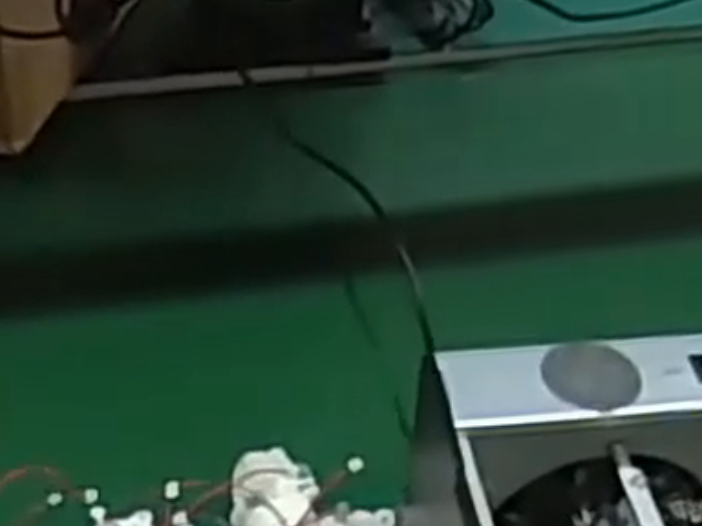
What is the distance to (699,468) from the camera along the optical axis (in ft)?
1.703

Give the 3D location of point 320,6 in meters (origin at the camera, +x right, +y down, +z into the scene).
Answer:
(-0.021, -0.175, 0.940)

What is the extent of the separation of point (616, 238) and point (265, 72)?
261 millimetres

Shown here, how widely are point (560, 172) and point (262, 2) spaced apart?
0.240 m

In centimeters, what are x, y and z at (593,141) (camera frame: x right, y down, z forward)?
(16.8, -8.5, 97.1)

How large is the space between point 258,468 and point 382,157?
1.377ft

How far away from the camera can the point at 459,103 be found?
3.191ft

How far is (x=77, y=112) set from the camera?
2.962 feet

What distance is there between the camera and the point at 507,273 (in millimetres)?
938

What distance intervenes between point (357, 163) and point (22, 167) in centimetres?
23.5

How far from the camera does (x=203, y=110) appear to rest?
88.7 centimetres

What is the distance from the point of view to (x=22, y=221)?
3.020 feet

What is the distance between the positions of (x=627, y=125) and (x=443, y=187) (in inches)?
5.27

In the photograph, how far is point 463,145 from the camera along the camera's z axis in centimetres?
98.2

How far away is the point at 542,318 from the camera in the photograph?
93.9cm

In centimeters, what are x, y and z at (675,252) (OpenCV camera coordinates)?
(20.7, -0.6, 89.5)

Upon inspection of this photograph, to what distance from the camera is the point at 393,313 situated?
2.493 ft
